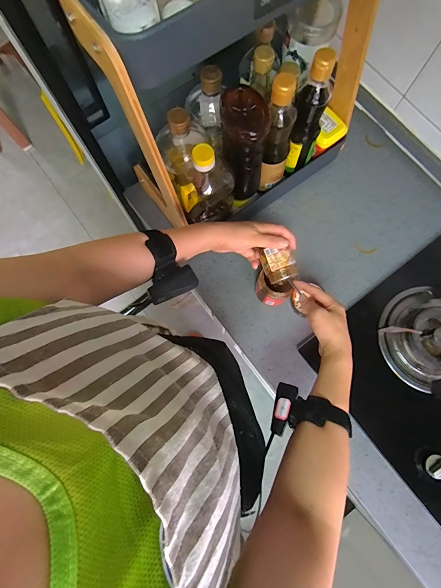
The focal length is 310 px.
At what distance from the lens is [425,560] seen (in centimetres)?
52.3

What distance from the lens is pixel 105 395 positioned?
8.46 inches

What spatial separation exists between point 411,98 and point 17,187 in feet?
5.192

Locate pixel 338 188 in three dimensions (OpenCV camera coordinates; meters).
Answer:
(0.263, -0.235, 0.683)

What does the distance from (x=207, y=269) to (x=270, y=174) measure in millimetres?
224

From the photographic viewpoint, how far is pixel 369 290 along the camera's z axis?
2.068ft

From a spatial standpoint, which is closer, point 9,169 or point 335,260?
point 335,260

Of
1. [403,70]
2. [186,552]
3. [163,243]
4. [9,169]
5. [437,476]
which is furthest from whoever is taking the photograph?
[9,169]

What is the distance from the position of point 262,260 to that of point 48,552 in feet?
1.490

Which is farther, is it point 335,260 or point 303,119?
point 335,260

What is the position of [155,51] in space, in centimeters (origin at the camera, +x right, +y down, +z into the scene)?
(-7.0, -26.4, 33.4)

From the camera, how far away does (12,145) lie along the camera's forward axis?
1436mm

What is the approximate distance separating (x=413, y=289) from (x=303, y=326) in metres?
0.231

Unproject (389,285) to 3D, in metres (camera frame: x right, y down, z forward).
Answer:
(0.345, -0.017, 0.626)

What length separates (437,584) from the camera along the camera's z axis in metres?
0.514

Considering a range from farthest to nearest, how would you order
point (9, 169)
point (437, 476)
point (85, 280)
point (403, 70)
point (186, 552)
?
point (9, 169), point (403, 70), point (437, 476), point (85, 280), point (186, 552)

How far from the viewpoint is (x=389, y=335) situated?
0.605 m

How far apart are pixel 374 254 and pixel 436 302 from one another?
0.151 metres

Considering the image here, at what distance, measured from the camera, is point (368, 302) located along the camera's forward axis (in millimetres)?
619

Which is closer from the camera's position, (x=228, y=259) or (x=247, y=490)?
(x=247, y=490)

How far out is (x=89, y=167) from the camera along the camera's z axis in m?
1.427

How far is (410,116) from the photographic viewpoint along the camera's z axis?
0.655m

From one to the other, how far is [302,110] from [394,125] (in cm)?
29.9
